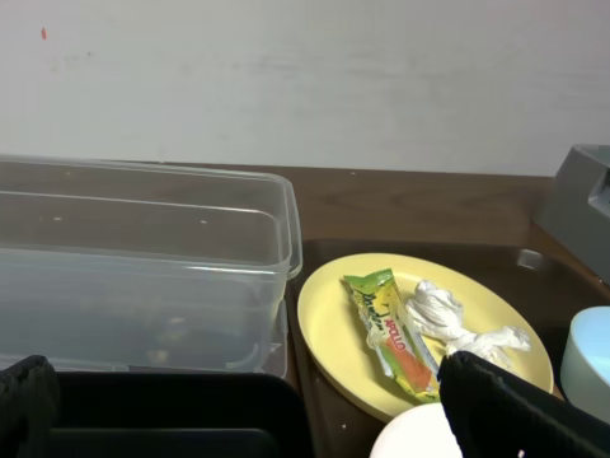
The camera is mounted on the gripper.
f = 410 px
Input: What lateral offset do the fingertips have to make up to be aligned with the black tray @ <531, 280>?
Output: right by 0.289 metres
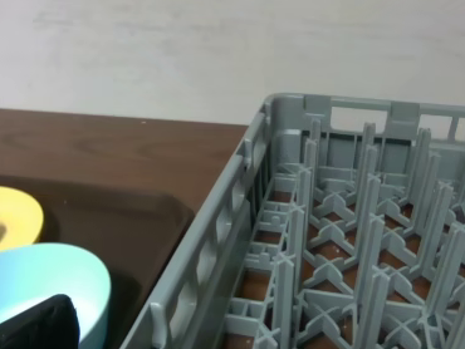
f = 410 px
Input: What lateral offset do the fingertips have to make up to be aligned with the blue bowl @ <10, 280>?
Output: left by 0.186 metres
